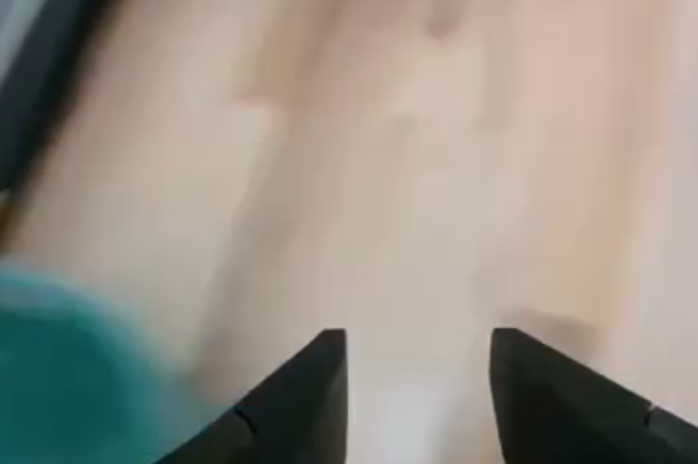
Input: What translation, sideways and vertical only, points the jaws at the teal bin at column 26, row 377?
Output: Left: 5.0 inches and down: 2.5 inches
Input: how far forward must the claw go to be level with the teal bin at column 26, row 377
Output: 3.7 inches
